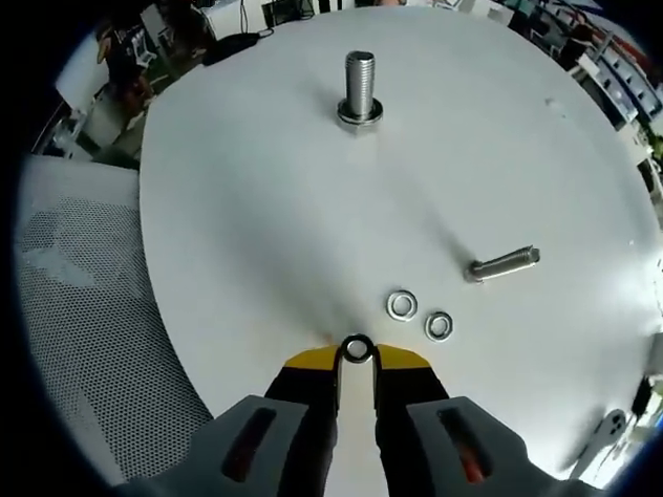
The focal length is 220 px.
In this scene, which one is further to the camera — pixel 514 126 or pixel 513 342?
pixel 514 126

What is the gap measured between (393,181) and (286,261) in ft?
0.289

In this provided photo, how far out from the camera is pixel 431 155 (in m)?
0.145

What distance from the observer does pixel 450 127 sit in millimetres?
151

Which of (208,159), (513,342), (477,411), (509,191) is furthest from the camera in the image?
(208,159)

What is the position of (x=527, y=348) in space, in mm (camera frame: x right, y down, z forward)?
(141, 75, 102)

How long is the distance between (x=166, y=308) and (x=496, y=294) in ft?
0.804

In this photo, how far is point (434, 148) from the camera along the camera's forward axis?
14.7 centimetres

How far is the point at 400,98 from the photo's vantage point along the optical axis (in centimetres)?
16.4

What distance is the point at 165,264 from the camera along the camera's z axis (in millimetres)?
147

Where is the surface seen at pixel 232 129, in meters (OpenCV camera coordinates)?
(-0.096, -0.111, 0.173)

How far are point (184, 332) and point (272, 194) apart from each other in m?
0.124

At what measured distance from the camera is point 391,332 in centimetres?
11.9

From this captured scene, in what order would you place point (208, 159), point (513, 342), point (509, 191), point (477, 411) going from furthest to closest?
1. point (208, 159)
2. point (509, 191)
3. point (513, 342)
4. point (477, 411)

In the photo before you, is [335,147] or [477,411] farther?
[335,147]

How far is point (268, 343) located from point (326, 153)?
136 mm

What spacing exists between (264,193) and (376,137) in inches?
3.66

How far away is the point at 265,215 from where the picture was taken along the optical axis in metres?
0.145

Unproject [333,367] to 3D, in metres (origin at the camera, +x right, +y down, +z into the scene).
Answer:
(0.000, 0.048, 0.081)

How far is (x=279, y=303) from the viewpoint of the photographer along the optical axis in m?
0.130

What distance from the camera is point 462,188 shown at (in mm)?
137

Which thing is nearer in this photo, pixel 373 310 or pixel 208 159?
pixel 373 310

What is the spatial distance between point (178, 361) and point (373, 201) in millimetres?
190
